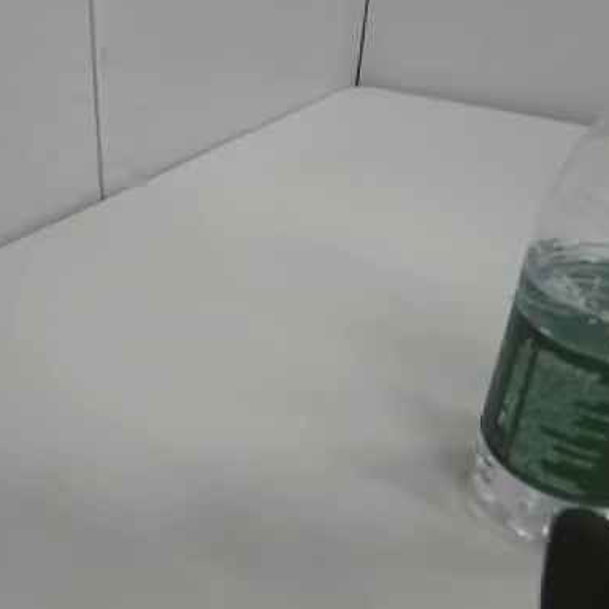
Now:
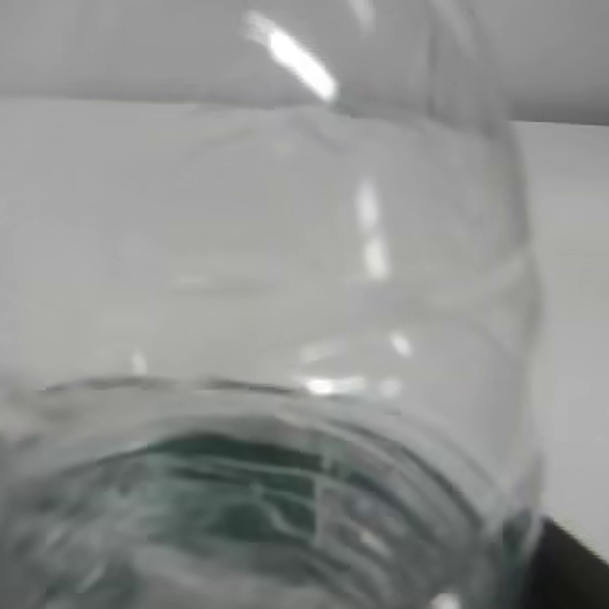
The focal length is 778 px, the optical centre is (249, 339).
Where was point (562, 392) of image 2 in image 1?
out of view
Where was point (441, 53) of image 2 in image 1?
out of view
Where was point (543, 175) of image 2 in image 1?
out of view
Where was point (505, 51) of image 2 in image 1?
out of view
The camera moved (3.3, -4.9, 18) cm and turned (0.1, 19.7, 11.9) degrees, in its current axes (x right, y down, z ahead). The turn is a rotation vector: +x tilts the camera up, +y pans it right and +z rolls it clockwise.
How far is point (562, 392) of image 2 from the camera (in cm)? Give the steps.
Match in image 1: out of view, so can't triangulate
Estimated depth: about 27.8 cm
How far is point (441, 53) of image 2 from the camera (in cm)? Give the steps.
Match in image 1: out of view, so can't triangulate
Estimated depth: about 59.2 cm
